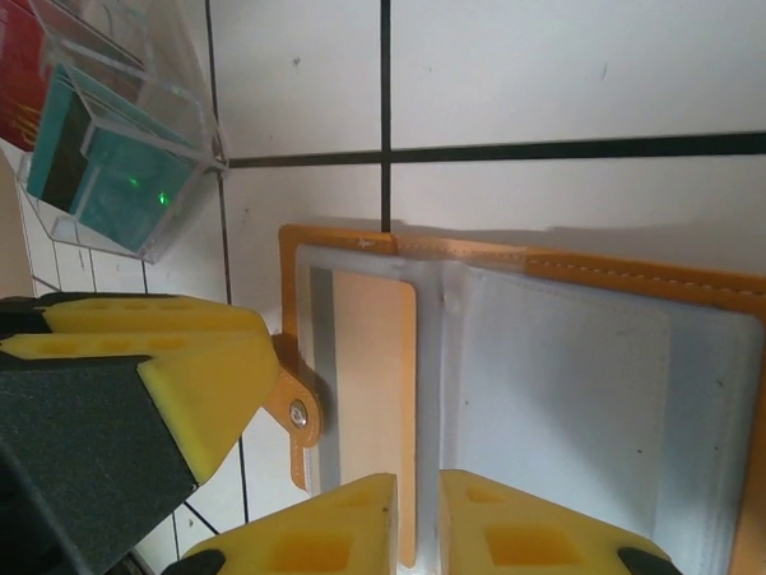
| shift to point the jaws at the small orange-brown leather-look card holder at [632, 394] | Right 4.2 centimeters and up 1.4 centimeters |
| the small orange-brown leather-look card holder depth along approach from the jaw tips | 1.2 centimeters |
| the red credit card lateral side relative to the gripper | Left |
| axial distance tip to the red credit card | 15.8 centimeters |
